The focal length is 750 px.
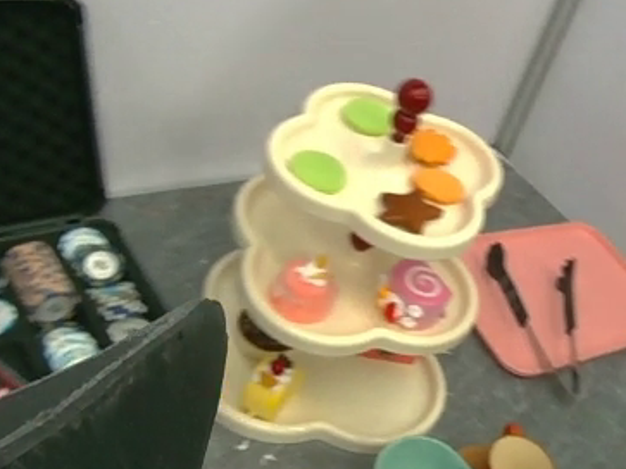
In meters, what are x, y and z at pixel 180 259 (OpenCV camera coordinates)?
(-0.136, 0.026, 0.830)

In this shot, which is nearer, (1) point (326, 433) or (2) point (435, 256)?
(2) point (435, 256)

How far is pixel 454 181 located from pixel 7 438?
548 mm

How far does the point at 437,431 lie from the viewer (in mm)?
722

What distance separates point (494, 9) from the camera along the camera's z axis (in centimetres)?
100.8

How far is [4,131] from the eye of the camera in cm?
72.2

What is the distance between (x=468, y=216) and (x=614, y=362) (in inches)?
15.41

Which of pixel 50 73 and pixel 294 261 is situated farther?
pixel 50 73

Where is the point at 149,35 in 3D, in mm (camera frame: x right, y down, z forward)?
(-165, -207, 813)

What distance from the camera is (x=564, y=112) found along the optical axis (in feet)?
3.583

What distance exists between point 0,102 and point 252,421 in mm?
359

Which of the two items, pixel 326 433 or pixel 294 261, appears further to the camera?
pixel 326 433

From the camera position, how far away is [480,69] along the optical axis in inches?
42.31

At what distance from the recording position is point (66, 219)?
30.12 inches

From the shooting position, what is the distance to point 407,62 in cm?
100.0

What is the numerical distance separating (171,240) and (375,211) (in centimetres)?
34.4

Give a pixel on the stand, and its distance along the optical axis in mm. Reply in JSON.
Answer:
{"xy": [395, 418], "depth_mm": 720}

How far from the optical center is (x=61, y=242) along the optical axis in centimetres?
74.0
